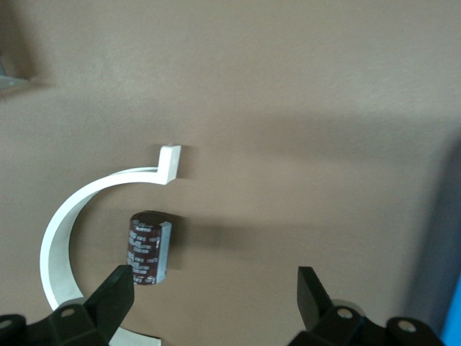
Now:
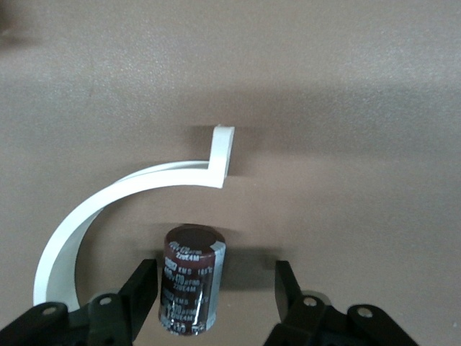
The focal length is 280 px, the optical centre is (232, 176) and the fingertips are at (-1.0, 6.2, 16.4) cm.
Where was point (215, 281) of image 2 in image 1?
[163, 247]
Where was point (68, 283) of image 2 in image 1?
[64, 252]
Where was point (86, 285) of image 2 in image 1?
[77, 253]
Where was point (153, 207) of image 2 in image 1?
[125, 197]
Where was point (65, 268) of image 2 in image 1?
[62, 241]
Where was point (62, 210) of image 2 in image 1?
[63, 197]
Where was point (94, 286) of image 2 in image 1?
[82, 255]
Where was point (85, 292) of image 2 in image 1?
[75, 259]
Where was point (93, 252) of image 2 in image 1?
[83, 228]
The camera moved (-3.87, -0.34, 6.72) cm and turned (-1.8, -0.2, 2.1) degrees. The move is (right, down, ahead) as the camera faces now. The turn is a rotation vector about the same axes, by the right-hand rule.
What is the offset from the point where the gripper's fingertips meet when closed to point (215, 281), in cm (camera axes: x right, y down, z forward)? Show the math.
Same point in image 1: (163, 247)
Lens distortion: small
With the camera's turn undone = (163, 247) rotated by (1.8, 0.2, -2.1) degrees = (167, 240)
Disparity in x = 167 - 215 = -48 px
Pixels from centre = 167 - 232 = -65 px
Depth = (focal length × move right - pixels from centre × move ahead) / disparity = (280 × (-3.87) - (-65) × 6.72) / (-48) = (-1083.6 - (-436.8)) / (-48) = -646.8 / (-48) = 13.5 cm
Right of the camera = (x - centre x) × depth / focal length = (215 - 232) × 13.5 / 280 = -0.8 cm
Down from the camera = (y - centre y) × depth / focal length = (281 - 176) × 13.5 / 280 = 5.1 cm
From the fingertips = (right, down, depth) - fingertips = (-0.8, 5.1, 13.5) - (-1.0, 6.2, 16.4) = (0.2, -1.1, -2.9) cm
Between the fingers? maybe
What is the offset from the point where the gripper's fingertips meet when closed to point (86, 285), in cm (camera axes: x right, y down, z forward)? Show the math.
Same point in image 1: (77, 253)
Lens distortion: small
With the camera's turn undone = (77, 253) rotated by (1.8, 0.2, -2.1) degrees = (82, 249)
Disparity in y = 249 - 285 = -36 px
Pixels from centre = 249 - 176 = 73 px
Depth = (focal length × move down - pixels from centre × move ahead) / disparity = (280 × (-0.34) - 73 × 6.72) / (-36) = (-95.2 - 490.56) / (-36) = -585.76 / (-36) = 16.3 cm
Right of the camera = (x - centre x) × depth / focal length = (86 - 232) × 16.3 / 280 = -8.5 cm
Down from the camera = (y - centre y) × depth / focal length = (285 - 176) × 16.3 / 280 = 6.3 cm
From the fingertips = (right, down, depth) - fingertips = (-8.5, 6.3, 16.3) - (-1.0, 6.2, 16.4) = (-7.5, 0.1, -0.1) cm
Between the fingers? no
